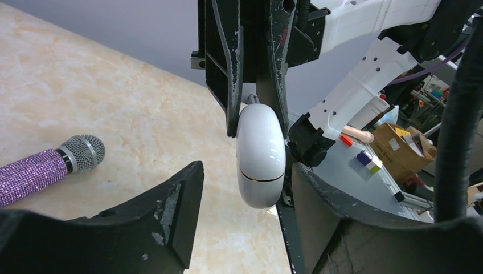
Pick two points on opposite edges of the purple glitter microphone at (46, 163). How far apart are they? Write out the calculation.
True span ≈ 3.9 cm
Edges: (42, 152), (54, 182)
Span in the image = √((54 − 42)² + (182 − 152)²) = 32 px
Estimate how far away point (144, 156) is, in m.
0.418
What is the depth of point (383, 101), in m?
1.014
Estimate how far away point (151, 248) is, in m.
0.064
